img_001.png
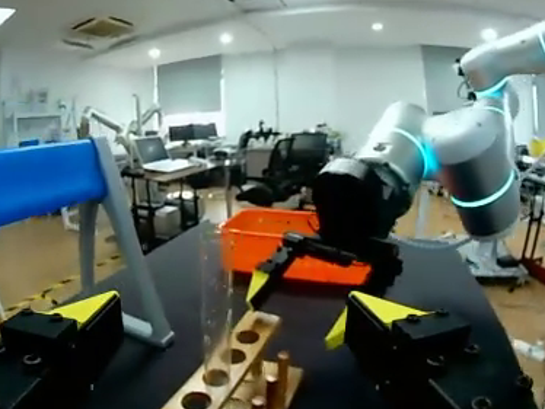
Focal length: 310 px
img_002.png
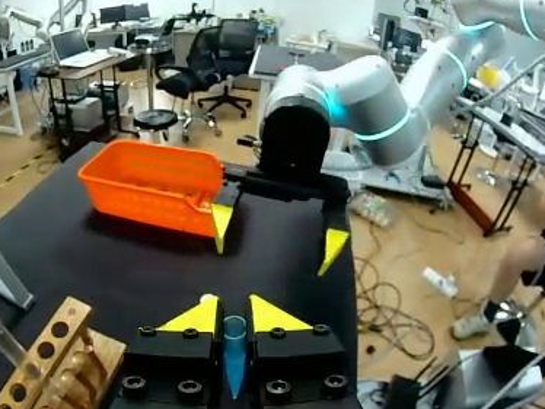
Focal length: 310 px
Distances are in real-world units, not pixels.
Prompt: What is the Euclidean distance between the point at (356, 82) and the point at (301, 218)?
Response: 1.0 feet

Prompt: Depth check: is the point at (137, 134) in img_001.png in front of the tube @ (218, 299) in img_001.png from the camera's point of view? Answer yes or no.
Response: no

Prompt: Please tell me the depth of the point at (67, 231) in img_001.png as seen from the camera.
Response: 9.3 feet

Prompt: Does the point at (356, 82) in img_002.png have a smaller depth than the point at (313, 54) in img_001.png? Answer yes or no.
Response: yes

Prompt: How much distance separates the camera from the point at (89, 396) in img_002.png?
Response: 0.8 feet

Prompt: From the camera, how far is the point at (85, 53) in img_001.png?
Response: 13.1 feet

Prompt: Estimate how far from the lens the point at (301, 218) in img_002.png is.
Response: 2.0 feet

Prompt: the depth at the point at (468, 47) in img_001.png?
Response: 13.2 feet

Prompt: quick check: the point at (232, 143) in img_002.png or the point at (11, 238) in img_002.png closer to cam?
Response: the point at (11, 238) in img_002.png

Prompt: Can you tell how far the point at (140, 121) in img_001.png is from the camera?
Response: 9.8 feet

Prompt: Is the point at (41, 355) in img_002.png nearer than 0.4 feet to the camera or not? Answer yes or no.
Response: no

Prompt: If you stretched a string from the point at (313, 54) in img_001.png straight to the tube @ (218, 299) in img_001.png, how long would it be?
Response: 17.7 feet

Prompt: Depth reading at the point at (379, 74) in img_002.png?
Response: 1.2 feet

